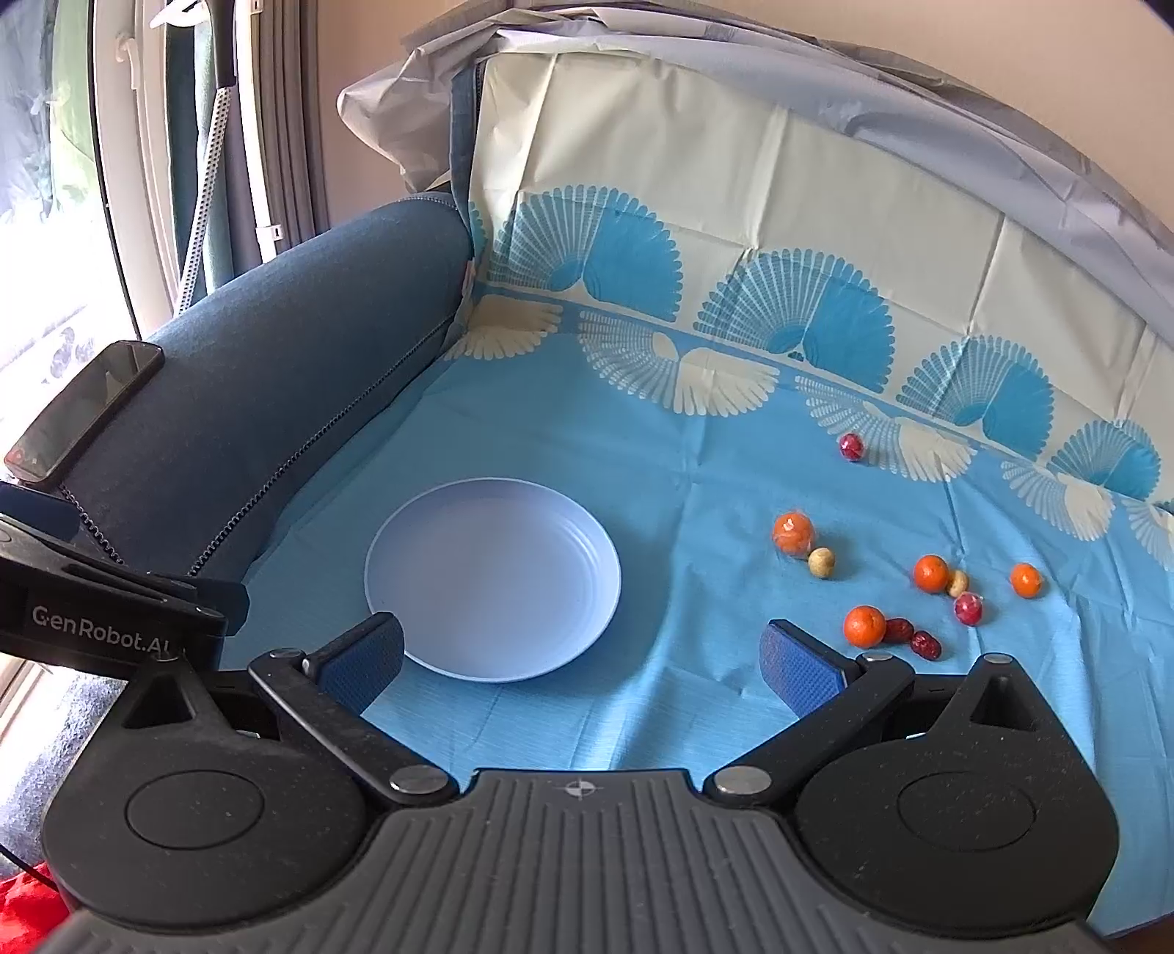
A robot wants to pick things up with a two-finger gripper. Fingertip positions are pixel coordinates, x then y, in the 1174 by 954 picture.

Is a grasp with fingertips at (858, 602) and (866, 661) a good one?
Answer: Yes

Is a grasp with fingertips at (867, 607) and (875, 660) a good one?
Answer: Yes

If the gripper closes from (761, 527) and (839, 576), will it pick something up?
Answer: Yes

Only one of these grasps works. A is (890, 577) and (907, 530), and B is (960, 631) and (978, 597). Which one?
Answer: B

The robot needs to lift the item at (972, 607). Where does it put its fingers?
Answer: [[960, 624], [974, 584]]

